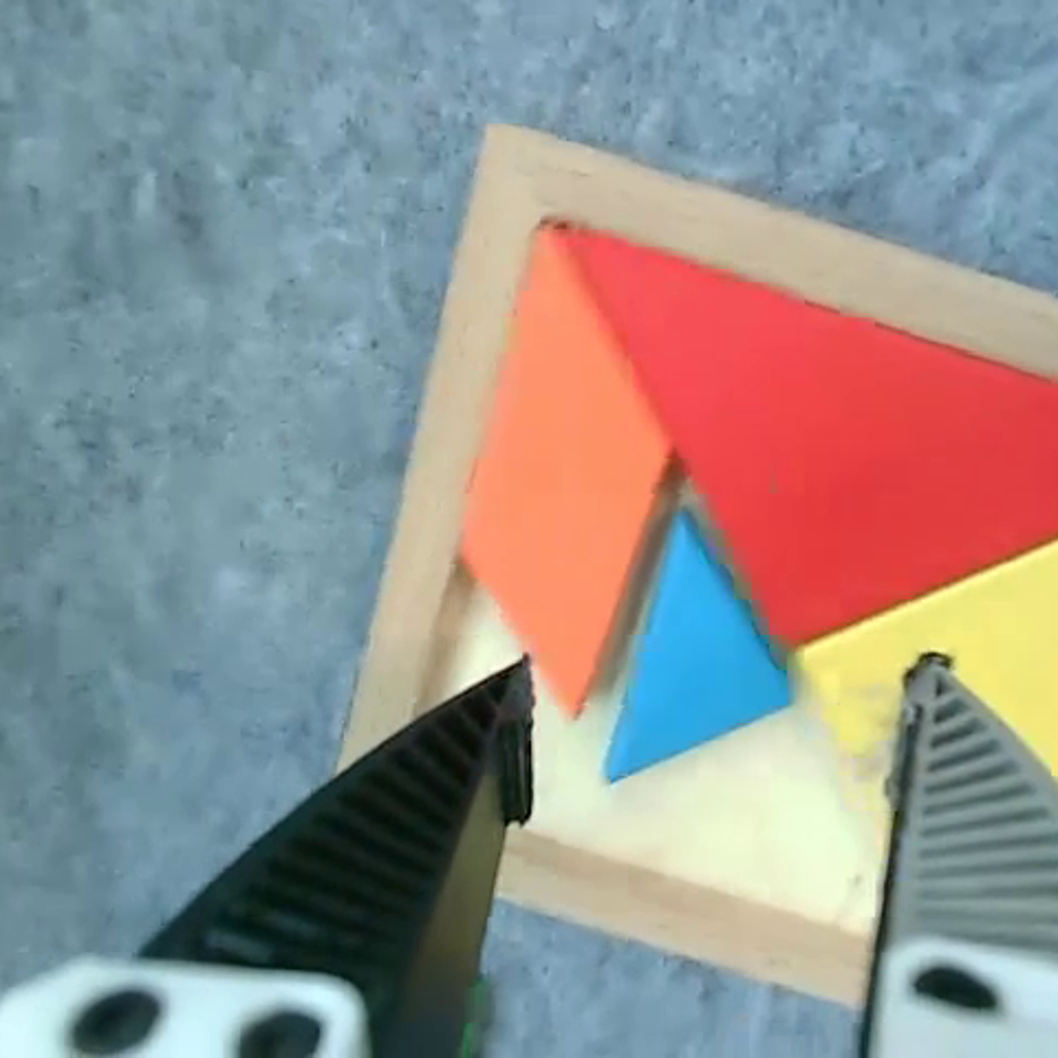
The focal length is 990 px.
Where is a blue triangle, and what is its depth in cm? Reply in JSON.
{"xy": [708, 673], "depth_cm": 14.9}
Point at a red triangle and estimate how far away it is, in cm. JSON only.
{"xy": [869, 463], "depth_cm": 13.5}
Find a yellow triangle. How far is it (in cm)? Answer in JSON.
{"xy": [1056, 633], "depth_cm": 14.1}
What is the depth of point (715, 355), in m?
0.131
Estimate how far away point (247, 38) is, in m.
0.130
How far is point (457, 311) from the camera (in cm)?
13.4
